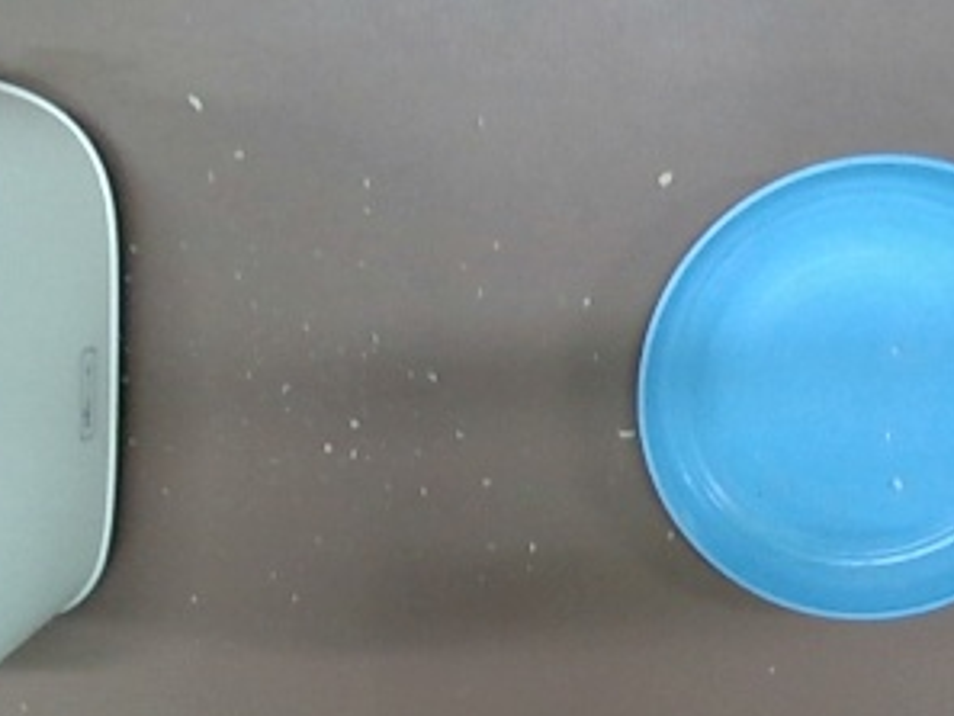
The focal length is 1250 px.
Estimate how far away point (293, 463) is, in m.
0.555
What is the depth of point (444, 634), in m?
0.579
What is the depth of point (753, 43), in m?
0.506
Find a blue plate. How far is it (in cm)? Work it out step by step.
Position in the image: (881, 348)
Edge pixels: (875, 158), (875, 618)
Apparent size = 618 − 158 = 460 px
Physical size ≈ 19.9 cm
Depth = focal length × physical size / apparent size = 1250 × 19.9 / 460 = 54.1 cm
